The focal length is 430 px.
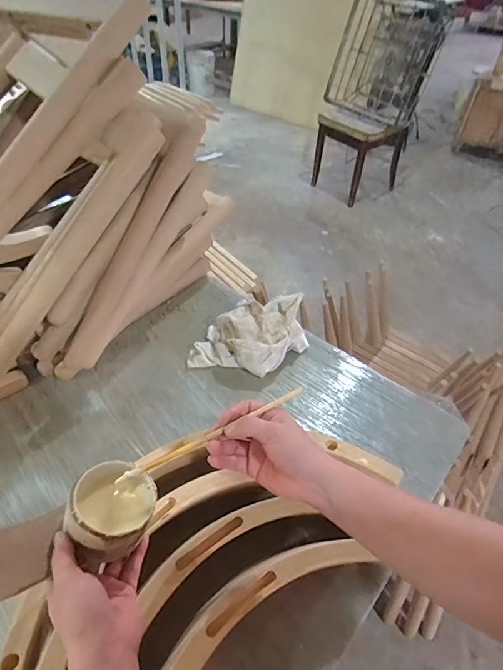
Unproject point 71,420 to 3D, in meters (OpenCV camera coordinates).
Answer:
(-0.296, 0.141, 0.704)

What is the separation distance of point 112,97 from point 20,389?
49.6cm

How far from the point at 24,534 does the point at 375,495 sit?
0.336 meters

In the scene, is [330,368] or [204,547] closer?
[204,547]

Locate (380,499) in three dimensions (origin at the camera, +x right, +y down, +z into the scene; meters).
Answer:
(0.119, 0.152, 0.399)

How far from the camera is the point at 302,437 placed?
0.430m

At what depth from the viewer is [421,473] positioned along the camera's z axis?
658 millimetres

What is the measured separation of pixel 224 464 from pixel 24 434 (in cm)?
40.9

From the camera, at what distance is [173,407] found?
0.735 m

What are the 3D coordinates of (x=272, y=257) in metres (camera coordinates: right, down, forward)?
(0.117, -0.436, 2.410)

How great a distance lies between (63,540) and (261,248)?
6.958ft

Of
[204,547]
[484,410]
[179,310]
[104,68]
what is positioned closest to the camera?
[204,547]

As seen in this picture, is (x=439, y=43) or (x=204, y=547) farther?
(x=439, y=43)

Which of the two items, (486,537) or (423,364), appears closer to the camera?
(486,537)

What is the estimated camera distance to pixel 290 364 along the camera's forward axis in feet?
2.658

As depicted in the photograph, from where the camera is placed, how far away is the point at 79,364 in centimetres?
69.8

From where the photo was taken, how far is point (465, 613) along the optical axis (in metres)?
0.354

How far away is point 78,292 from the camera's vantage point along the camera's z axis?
26.98 inches

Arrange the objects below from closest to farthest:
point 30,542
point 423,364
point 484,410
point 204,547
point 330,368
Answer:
point 30,542 → point 204,547 → point 330,368 → point 484,410 → point 423,364

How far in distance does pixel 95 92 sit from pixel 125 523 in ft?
1.828

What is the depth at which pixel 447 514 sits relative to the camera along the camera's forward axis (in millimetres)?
382

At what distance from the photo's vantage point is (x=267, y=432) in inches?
16.69

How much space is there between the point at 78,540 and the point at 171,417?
323 mm
